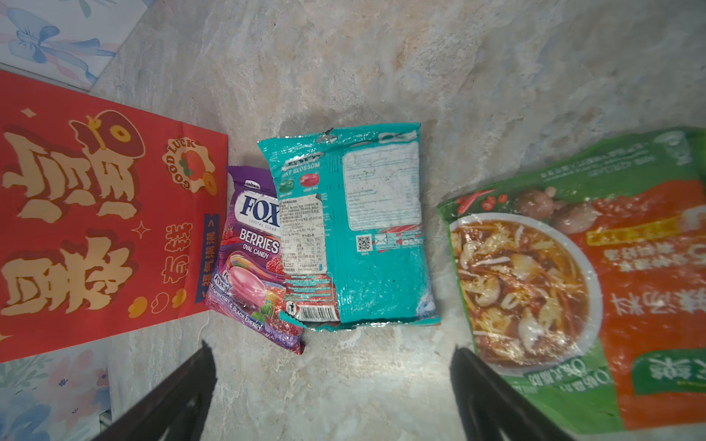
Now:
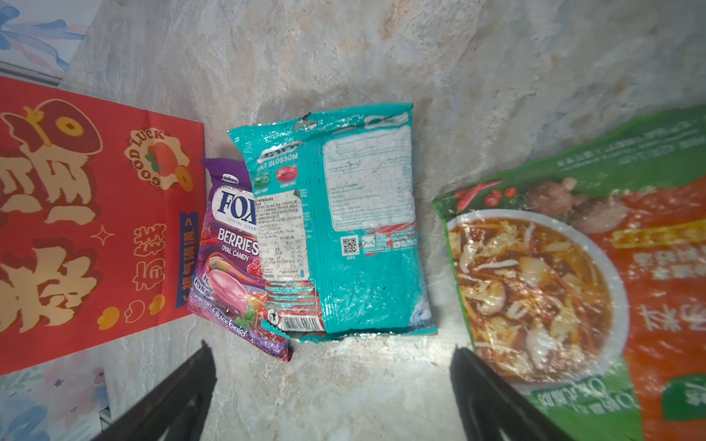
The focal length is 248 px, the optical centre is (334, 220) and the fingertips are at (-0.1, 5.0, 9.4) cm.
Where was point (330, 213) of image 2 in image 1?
[347, 215]
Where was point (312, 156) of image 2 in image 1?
[332, 165]
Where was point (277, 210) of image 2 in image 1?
[300, 210]
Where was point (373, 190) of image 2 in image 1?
[386, 195]
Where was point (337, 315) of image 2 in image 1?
[351, 305]
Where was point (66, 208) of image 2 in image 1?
[113, 203]
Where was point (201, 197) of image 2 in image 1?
[223, 201]
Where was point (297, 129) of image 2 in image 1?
[319, 142]
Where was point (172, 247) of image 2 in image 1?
[196, 245]
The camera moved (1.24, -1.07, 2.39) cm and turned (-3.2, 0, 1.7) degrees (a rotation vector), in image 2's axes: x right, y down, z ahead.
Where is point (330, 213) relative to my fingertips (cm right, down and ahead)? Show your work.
In image 1: (347, 215)
Lens distortion: small
Corrected for the turn = (347, 215) rotated by (3.2, 0, -1.7) degrees = (347, 201)
Shift in x = 347 - 330 = 17 px
Pixels from centre = 347 - 334 = 13 px
Depth = (focal length * move right - pixels from centre * move ahead) / shift = (248 * 1.24 - 13 * 2.39) / 17 = (307.52 - 31.07) / 17 = 276.45 / 17 = 16.3 cm
Right of the camera = (x - centre x) * depth / focal length = (330 - 334) * 16.3 / 248 = -0.3 cm
Down from the camera = (y - centre y) * depth / focal length = (213 - 220) * 16.3 / 248 = -0.5 cm
From the fingertips = (right, down, depth) - fingertips = (-0.3, -0.5, 16.3) - (-0.1, 5.0, 9.4) = (-0.2, -5.5, 6.9) cm
Between the fingers? no
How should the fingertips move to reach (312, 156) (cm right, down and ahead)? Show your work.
In image 1: (332, 165)
Lens distortion: small
Corrected for the turn = (332, 165) rotated by (3.2, 0, -1.7) degrees = (330, 150)
Shift in x = 330 - 312 = 18 px
Pixels from centre = 330 - 334 = -4 px
Depth = (focal length * move right - pixels from centre * move ahead) / shift = (248 * 1.24 - (-4) * 2.39) / 18 = (307.52 - (-9.56)) / 18 = 317.08 / 18 = 17.6 cm
Right of the camera: about -1.6 cm
Down from the camera: about -4.3 cm
From the fingertips = (right, down, depth) - fingertips = (-1.6, -4.3, 17.6) - (-0.1, 5.0, 9.4) = (-1.5, -9.3, 8.2) cm
Between the fingers? no
